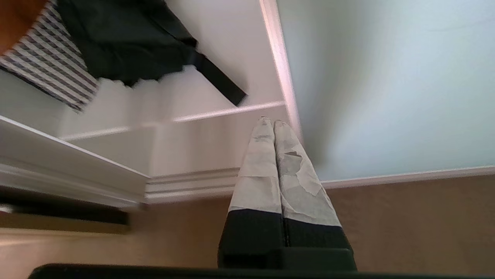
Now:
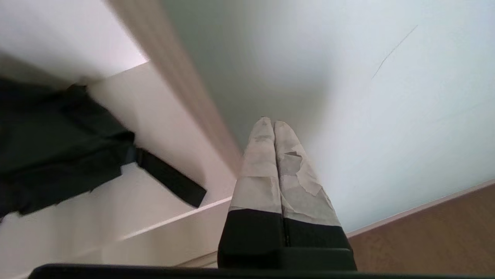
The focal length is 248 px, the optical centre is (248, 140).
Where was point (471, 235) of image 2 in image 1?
[486, 210]
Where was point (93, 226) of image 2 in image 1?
[157, 107]
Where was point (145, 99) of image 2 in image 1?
[209, 16]
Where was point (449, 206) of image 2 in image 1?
[475, 181]
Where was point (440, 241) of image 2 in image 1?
[451, 208]
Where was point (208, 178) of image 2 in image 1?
[250, 86]
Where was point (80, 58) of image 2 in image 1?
out of view
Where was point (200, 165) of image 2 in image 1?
[245, 76]
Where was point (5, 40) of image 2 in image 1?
out of view
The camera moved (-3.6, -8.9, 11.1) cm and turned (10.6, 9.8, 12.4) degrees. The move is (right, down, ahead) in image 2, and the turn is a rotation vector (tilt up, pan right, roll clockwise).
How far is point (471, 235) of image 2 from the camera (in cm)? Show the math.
Same point in image 1: (486, 210)
Lens distortion: too large to triangulate
Estimated depth ≈ 86.6 cm
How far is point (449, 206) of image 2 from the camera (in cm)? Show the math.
Same point in image 1: (475, 181)
Lens distortion: too large to triangulate
Estimated depth ≈ 94.0 cm
